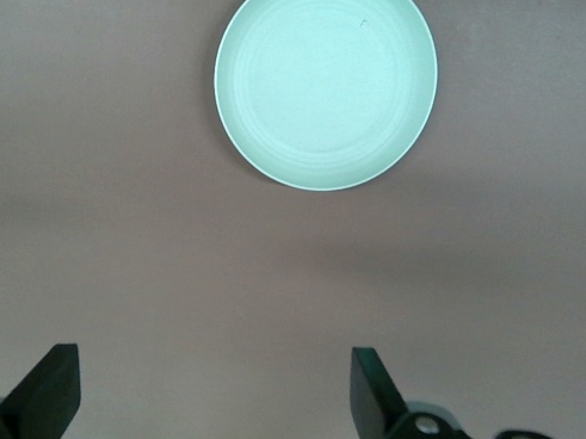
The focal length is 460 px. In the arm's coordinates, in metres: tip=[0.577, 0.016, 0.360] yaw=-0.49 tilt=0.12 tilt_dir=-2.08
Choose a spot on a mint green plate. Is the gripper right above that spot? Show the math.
Mint green plate: pixel (327, 65)
Spot straight below the gripper: (237, 165)
Offset right in the image: about 0.095 m
Offset up in the image: about 0.107 m
Image right, in the arm's axes = (cos(yaw), sin(yaw)) = (cos(-0.49), sin(-0.49)) = (0.882, -0.471)
Image up, in the arm's axes = (-sin(yaw), cos(yaw)) = (0.471, 0.882)
Move = offset right * image right + offset up * image up = 0.095 * (0.882, -0.471) + 0.107 * (0.471, 0.882) = (0.134, 0.050) m
Goal = tip + move = (0.577, 0.016) + (0.134, 0.050) = (0.711, 0.066) m
Length of the move = sqrt(0.134^2 + 0.050^2) = 0.143 m
Lined up (within 0.02 m)? 0.143 >= 0.02, so no
